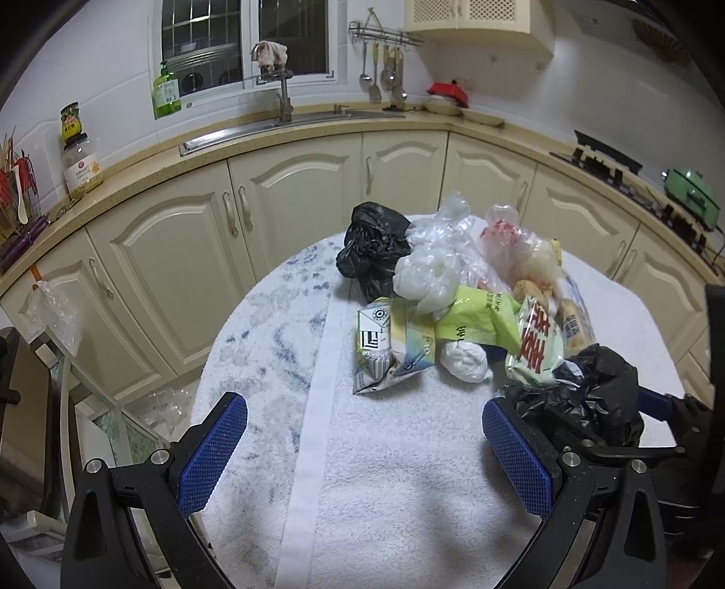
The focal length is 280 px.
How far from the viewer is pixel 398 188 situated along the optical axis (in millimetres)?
1060

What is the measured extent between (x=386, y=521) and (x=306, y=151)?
0.903 m

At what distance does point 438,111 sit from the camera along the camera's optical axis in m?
1.309

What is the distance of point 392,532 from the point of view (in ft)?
0.453

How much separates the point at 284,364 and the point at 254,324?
2.34 inches

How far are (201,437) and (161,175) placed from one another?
788mm

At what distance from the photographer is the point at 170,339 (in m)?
0.874

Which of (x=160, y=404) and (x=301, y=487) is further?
(x=160, y=404)

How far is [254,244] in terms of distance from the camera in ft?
2.852

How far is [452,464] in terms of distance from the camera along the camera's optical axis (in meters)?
0.170

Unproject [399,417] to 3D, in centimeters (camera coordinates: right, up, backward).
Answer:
(2.5, -7.1, -19.6)

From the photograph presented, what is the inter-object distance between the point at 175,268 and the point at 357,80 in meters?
1.285

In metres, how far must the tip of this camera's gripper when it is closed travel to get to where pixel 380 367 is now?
0.066

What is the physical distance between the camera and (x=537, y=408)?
0.146 metres

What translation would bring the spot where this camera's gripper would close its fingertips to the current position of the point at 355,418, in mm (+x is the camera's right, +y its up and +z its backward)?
(-6, -37, -65)

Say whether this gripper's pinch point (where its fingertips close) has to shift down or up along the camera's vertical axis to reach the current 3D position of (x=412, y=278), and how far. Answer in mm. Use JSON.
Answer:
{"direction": "up", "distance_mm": 61}

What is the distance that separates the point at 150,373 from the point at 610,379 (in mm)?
1260

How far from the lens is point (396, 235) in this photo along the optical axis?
26.1cm

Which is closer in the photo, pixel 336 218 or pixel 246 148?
pixel 246 148

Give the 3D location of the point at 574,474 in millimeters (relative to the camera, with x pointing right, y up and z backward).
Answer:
(63, -48, -61)

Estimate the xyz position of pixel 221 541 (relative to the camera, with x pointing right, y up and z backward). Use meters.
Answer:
(-0.089, -0.140, -0.123)

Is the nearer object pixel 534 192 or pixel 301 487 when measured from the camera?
pixel 301 487

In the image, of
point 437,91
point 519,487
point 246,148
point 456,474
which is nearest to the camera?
point 519,487

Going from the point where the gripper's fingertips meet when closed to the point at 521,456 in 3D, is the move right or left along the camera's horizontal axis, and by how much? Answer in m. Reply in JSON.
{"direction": "right", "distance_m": 0.054}

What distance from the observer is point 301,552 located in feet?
0.412

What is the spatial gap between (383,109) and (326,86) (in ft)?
1.058

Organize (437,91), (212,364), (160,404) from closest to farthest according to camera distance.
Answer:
1. (212,364)
2. (160,404)
3. (437,91)
